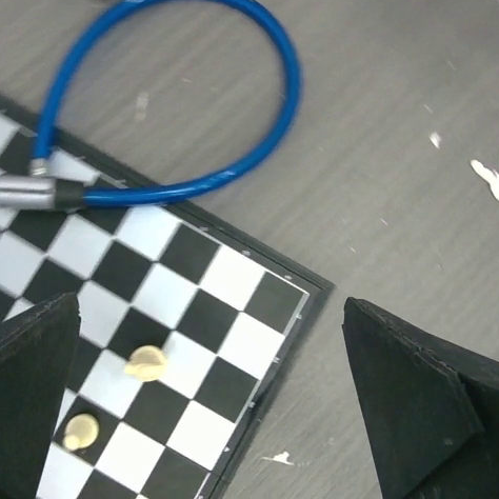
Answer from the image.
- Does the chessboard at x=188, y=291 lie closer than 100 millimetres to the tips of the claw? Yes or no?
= No
